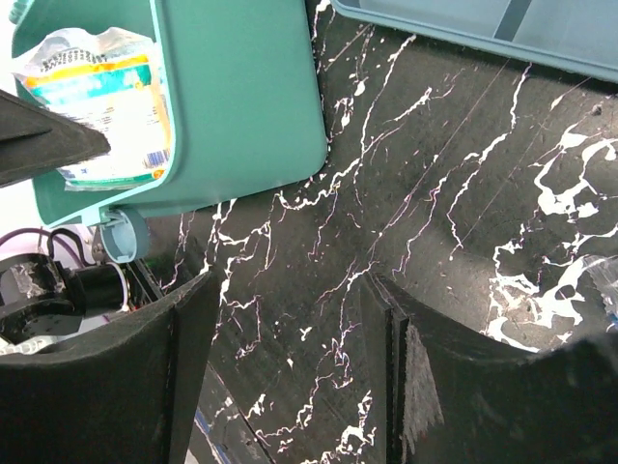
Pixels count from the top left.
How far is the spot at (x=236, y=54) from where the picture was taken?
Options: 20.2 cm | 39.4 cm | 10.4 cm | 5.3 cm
20.2 cm
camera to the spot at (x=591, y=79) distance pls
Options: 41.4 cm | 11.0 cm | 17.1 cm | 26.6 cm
17.1 cm
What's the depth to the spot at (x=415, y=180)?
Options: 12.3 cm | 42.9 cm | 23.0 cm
23.0 cm
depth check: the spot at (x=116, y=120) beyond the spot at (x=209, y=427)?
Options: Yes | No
No
